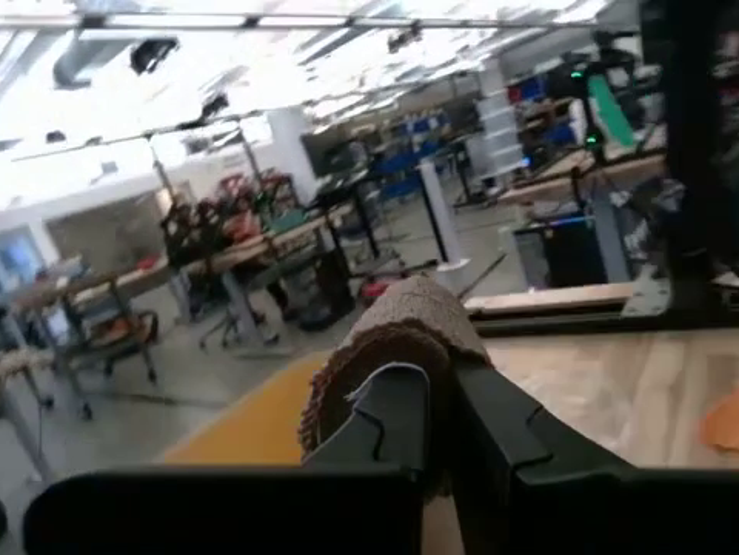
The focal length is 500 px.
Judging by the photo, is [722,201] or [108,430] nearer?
[722,201]

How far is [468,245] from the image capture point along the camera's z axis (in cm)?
480.3

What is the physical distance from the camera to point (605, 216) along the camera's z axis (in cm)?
214.2

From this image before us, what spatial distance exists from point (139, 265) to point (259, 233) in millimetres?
1371

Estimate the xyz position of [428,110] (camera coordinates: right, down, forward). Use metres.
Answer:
(0.600, -1.680, 5.007)

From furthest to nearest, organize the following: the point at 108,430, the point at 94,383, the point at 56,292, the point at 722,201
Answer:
the point at 94,383 → the point at 56,292 → the point at 108,430 → the point at 722,201

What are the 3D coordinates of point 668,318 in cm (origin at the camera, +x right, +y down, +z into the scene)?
(37.7, 5.1, 60.9)

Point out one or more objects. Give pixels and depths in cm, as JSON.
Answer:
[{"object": "roll", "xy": [394, 324], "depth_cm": 9.7}]

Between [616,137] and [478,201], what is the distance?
2973mm

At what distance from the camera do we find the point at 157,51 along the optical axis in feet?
13.600

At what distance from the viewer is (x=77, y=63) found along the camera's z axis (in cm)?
392.9

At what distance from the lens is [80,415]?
4.012 metres

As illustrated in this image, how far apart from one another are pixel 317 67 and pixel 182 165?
163.1 centimetres

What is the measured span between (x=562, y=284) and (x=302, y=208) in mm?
2514

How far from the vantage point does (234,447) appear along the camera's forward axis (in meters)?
0.530

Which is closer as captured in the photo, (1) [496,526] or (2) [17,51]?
(1) [496,526]

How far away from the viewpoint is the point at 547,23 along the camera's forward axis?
15.444 feet

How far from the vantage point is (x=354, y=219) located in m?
4.981
